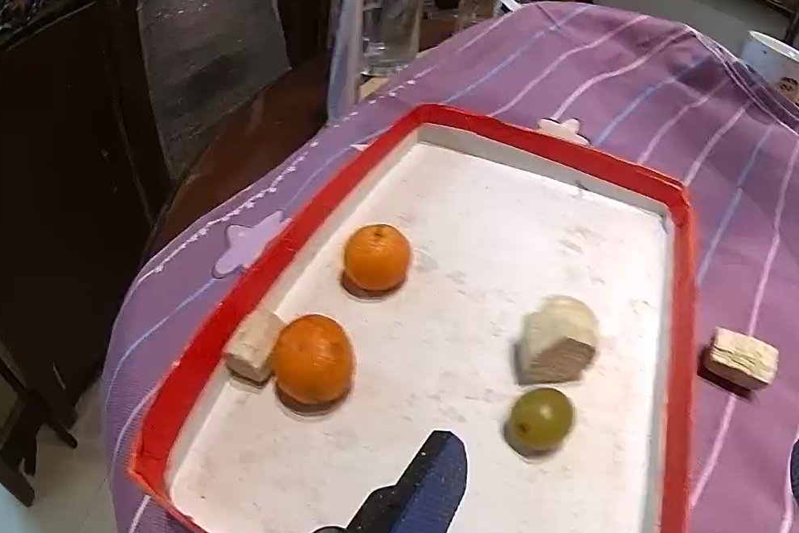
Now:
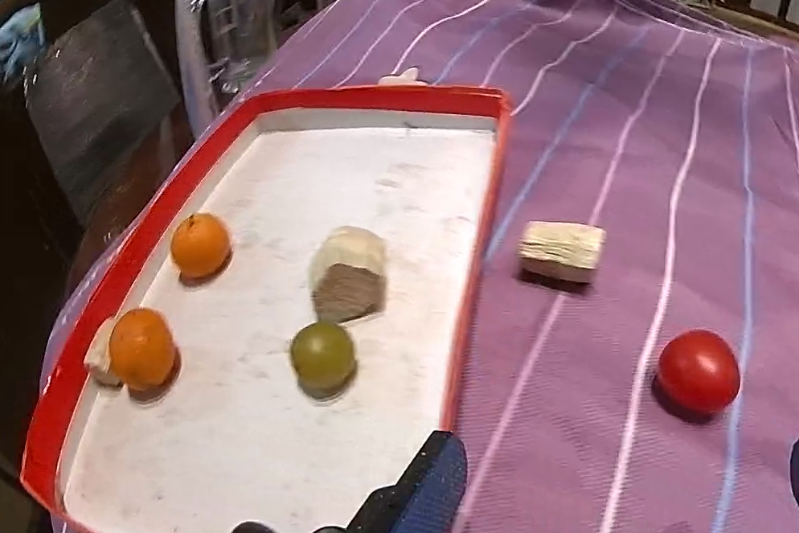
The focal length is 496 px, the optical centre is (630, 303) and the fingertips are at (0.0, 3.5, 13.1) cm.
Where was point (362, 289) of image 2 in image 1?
[577, 360]
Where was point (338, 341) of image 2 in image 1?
[561, 409]
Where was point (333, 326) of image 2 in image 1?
[555, 394]
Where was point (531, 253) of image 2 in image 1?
[721, 358]
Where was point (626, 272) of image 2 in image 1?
[778, 385]
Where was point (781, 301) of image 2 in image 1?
out of view
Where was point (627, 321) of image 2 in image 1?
[779, 428]
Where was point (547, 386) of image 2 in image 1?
[724, 477]
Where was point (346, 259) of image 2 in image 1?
[573, 333]
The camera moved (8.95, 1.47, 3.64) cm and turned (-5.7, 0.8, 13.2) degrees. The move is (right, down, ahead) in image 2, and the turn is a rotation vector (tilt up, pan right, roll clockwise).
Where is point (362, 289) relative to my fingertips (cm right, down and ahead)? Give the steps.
Same point in image 1: (577, 360)
Lens distortion: too large to triangulate
Estimated depth ≈ 18.3 cm
Right of the camera ≈ -11.0 cm
Down from the camera ≈ -0.6 cm
Offset = (right, down, depth) - fingertips = (-11.0, -0.6, 18.3) - (0.0, 3.5, 13.1) = (-11.0, -4.1, 5.2) cm
Between the fingers? no
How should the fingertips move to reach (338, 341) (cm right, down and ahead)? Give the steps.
Same point in image 1: (561, 409)
Lens distortion: too large to triangulate
Estimated depth ≈ 16.4 cm
Right of the camera ≈ -11.1 cm
Down from the camera ≈ 1.4 cm
Offset = (right, down, depth) - fingertips = (-11.1, 1.4, 16.4) - (0.0, 3.5, 13.1) = (-11.1, -2.1, 3.3) cm
Between the fingers? no
